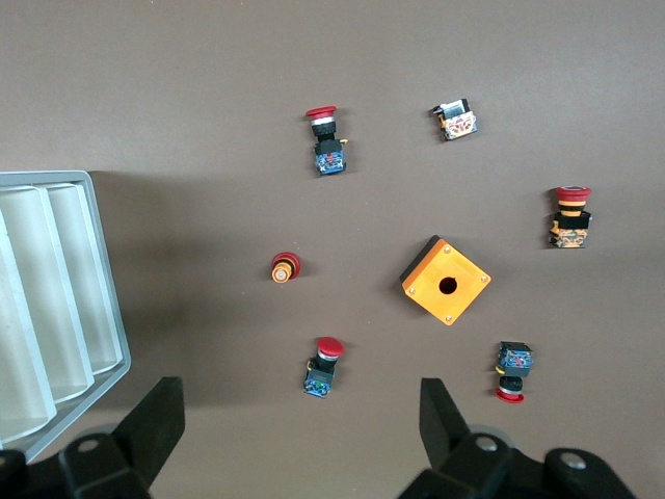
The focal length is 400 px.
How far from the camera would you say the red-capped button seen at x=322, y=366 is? approx. 553 mm
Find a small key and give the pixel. not found
